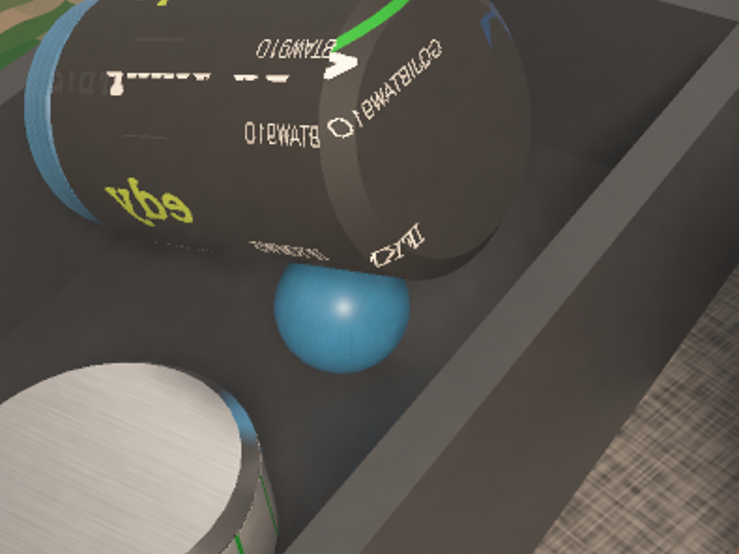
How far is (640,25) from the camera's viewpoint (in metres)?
0.427

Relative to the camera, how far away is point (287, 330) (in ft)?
1.316

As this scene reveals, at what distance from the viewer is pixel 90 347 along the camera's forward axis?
1.447ft

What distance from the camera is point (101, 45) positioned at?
15.20 inches

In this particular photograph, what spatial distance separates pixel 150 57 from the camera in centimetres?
37.0

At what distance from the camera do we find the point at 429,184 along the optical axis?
0.344 m

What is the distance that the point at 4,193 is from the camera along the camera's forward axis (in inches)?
16.89
